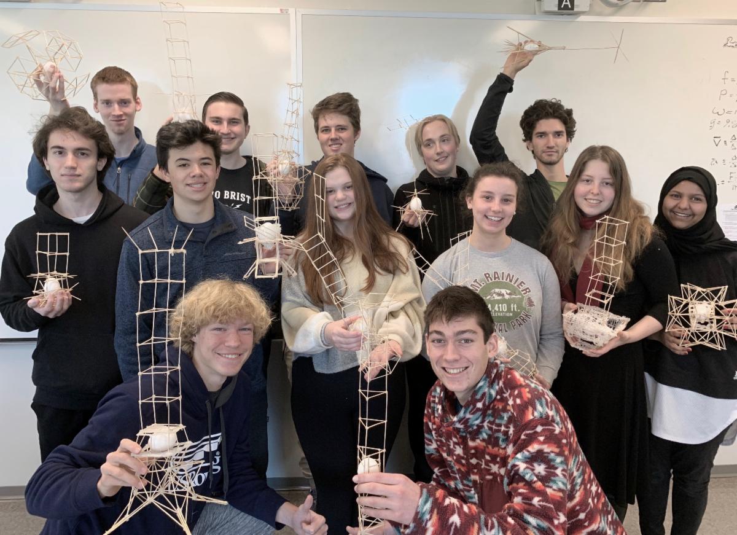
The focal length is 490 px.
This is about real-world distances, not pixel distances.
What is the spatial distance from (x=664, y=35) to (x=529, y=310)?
190 centimetres

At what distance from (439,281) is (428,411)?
0.57m

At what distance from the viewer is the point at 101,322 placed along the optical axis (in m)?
1.66

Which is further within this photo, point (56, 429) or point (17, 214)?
point (17, 214)

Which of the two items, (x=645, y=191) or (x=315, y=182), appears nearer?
(x=315, y=182)

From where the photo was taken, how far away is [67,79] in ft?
7.99

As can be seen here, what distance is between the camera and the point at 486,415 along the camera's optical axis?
1.24m

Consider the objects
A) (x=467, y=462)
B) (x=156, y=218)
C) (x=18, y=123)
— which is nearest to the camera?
(x=467, y=462)

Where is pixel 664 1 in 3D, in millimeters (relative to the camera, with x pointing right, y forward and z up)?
(1562, 2613, 1404)

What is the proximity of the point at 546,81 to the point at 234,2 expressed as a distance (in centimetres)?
165

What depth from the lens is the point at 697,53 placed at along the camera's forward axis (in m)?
2.64

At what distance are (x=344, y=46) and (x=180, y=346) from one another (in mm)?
1807

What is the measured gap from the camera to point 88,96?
245 centimetres

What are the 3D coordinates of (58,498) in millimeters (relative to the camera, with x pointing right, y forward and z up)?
(-705, 1124, -524)

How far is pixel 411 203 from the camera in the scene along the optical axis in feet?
6.23

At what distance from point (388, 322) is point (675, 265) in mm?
1151

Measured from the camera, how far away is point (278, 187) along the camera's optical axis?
1.94 metres

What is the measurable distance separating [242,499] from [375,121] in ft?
6.18

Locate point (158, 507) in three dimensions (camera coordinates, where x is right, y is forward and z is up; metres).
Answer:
(-0.55, 1.29, -0.63)

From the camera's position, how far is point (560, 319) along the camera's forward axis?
1.81 meters

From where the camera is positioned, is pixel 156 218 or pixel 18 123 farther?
pixel 18 123

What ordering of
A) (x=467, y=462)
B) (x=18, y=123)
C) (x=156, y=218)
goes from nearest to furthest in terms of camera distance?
1. (x=467, y=462)
2. (x=156, y=218)
3. (x=18, y=123)

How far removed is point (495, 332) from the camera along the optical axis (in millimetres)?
1719
